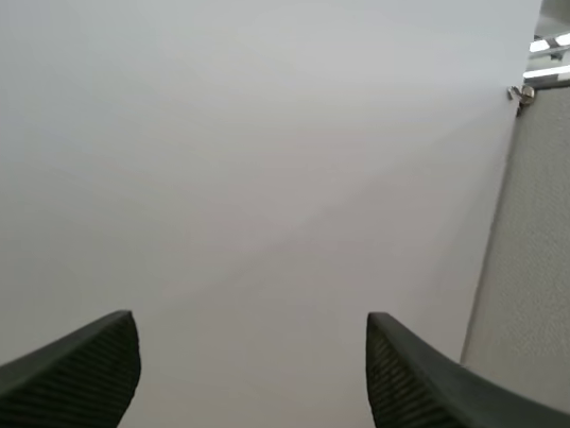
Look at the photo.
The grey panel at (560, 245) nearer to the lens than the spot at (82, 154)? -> No
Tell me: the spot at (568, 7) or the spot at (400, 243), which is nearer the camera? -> The spot at (400, 243)
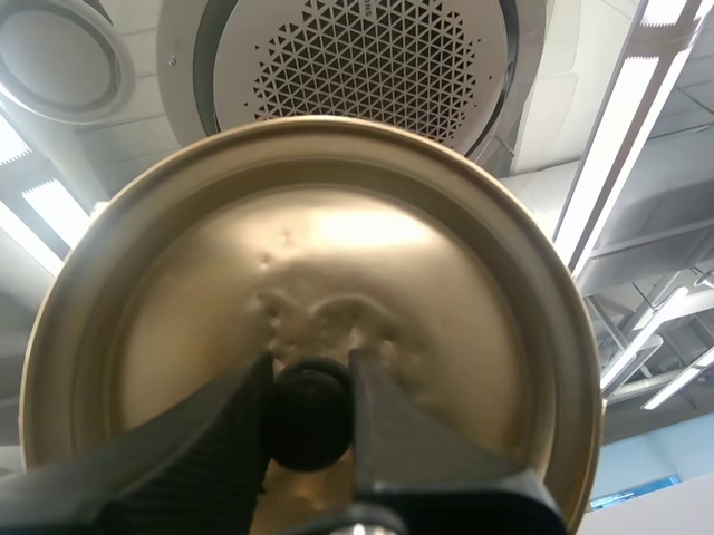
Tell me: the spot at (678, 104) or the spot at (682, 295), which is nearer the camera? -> The spot at (678, 104)
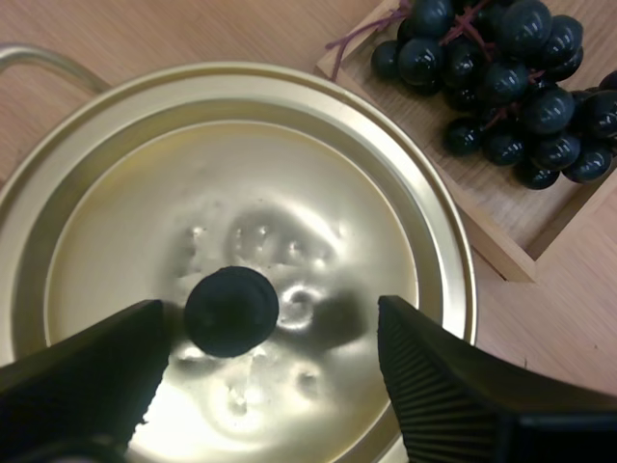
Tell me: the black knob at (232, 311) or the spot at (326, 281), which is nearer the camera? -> The black knob at (232, 311)
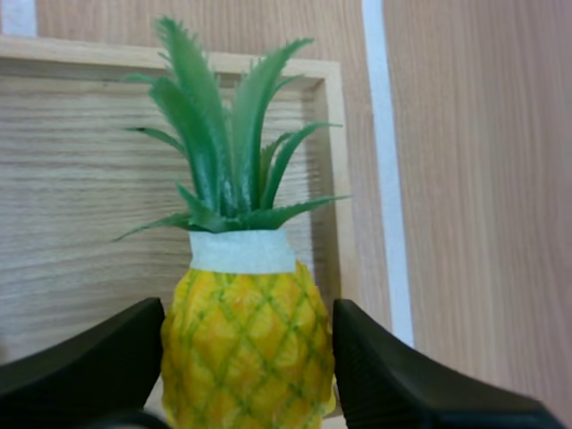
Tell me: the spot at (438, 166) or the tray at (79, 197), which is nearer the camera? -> The tray at (79, 197)
